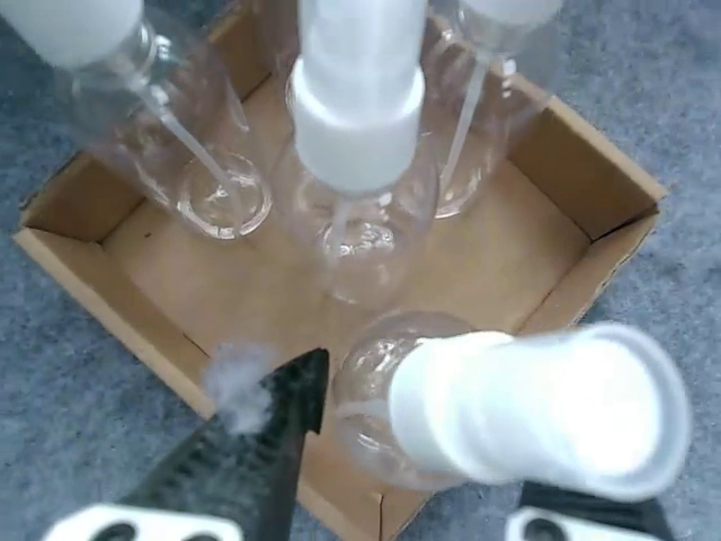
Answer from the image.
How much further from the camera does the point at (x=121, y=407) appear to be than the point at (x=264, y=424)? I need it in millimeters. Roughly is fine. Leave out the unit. 93
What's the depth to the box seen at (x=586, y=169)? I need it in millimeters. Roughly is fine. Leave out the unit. 181
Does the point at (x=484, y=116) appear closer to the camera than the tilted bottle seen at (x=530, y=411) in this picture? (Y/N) N
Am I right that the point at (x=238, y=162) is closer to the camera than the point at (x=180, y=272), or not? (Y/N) Y
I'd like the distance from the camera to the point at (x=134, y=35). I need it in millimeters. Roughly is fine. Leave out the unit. 101
